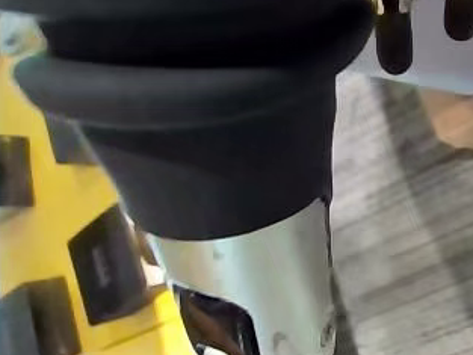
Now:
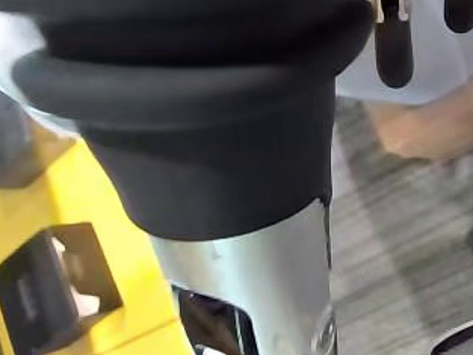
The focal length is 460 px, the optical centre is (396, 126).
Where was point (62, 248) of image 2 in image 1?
[133, 221]
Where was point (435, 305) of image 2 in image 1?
out of view
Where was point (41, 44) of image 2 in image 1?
on the gripper
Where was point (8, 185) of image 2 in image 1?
[84, 161]
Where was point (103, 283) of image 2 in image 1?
hidden
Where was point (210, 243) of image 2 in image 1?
on the gripper
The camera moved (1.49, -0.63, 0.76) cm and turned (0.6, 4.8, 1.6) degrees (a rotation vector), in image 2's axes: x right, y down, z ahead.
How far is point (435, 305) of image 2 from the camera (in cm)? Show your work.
Match in image 1: out of view, so can't triangulate
Depth: about 60.1 cm
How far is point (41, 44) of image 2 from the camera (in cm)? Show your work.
Match in image 1: it moves with the camera, so can't triangulate
Depth: about 5.5 cm
